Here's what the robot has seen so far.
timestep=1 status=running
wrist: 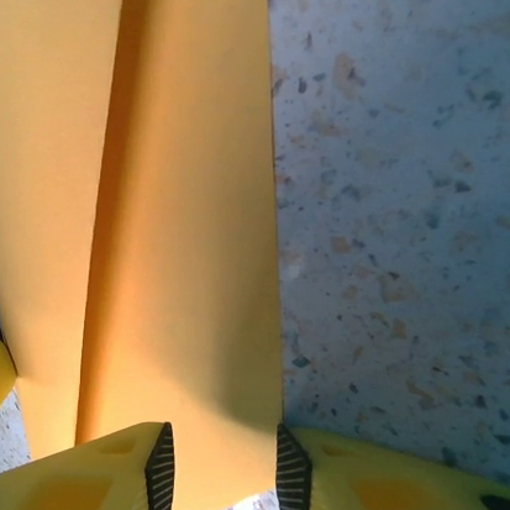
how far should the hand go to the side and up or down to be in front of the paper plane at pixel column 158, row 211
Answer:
left: 13 mm; up: 40 mm
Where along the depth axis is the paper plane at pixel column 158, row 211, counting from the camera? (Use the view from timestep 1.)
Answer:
93 mm
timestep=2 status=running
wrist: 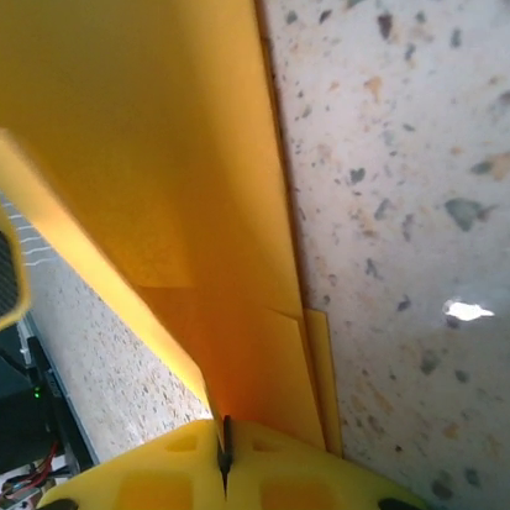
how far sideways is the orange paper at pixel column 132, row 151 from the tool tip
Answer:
left: 16 mm
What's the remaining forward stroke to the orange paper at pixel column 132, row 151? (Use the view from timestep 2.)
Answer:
11 mm
